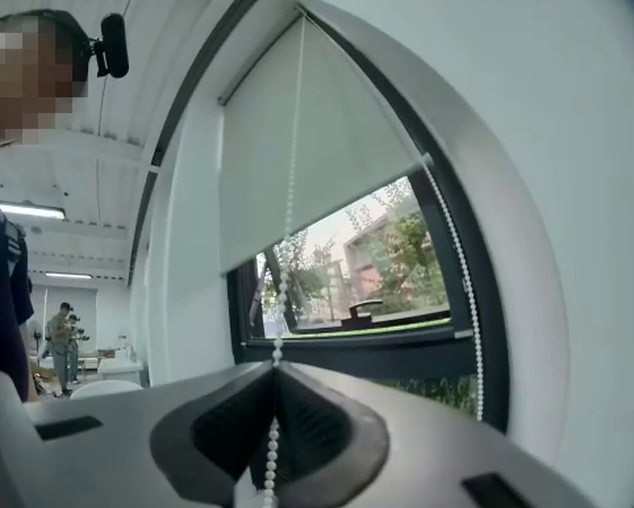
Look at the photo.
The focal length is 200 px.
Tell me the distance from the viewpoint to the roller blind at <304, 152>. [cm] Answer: 54.6 centimetres
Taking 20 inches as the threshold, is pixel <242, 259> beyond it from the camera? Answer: yes
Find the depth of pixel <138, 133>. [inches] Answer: 47.4 inches
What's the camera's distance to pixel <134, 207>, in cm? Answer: 179.3 centimetres
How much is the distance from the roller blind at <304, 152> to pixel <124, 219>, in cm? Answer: 316.2 centimetres
